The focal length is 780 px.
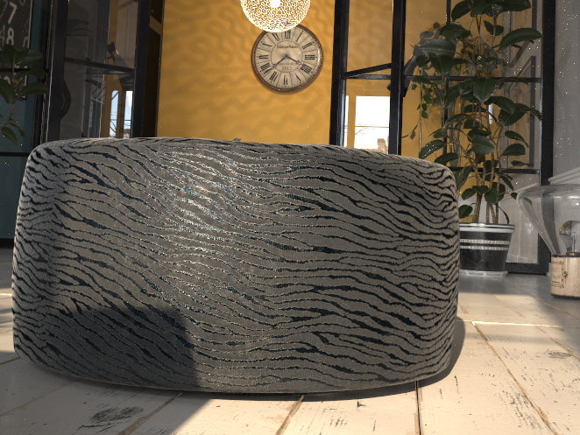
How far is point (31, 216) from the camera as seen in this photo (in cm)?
112

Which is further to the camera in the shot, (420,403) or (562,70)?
(562,70)

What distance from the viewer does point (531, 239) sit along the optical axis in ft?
15.7

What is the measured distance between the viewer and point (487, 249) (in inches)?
169

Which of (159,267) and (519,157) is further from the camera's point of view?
(519,157)

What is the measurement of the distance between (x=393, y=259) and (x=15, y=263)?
0.56 m

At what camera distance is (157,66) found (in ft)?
25.6

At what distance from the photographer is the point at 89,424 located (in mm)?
876

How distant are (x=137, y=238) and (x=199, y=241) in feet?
0.27

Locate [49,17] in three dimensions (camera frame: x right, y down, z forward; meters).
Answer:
(-1.65, -1.38, 5.27)

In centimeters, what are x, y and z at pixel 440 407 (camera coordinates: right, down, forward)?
(20, 25, 104)

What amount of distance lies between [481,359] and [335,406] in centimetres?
50

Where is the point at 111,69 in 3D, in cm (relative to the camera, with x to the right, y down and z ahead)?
(-116, -96, 502)

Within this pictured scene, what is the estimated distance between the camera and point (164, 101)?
7911 millimetres

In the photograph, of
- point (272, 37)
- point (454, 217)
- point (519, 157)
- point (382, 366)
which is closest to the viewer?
point (382, 366)

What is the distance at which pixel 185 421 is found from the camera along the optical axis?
0.91 m

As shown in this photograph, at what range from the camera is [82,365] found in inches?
40.7

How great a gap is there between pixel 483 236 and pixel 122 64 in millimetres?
2565

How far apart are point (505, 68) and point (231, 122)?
11.7 feet

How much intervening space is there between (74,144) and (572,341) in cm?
121

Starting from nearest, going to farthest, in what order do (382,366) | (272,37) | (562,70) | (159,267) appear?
(159,267) → (382,366) → (562,70) → (272,37)

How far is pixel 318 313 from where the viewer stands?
1.00 meters

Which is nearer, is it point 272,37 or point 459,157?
point 459,157
